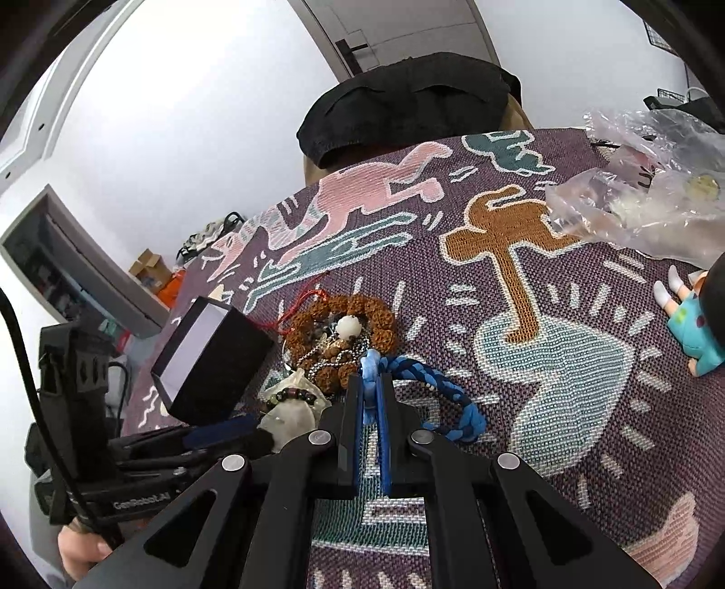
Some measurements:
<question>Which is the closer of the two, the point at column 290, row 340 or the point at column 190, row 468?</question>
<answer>the point at column 190, row 468</answer>
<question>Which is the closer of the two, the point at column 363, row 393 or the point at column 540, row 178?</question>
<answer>the point at column 363, row 393</answer>
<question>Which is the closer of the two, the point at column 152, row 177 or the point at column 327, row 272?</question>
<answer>the point at column 327, row 272</answer>
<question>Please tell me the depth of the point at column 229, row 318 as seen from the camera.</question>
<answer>8.8 inches</answer>
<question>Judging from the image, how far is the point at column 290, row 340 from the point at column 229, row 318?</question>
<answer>2.3 inches</answer>
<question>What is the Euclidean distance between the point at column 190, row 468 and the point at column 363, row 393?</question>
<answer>4.1 inches</answer>
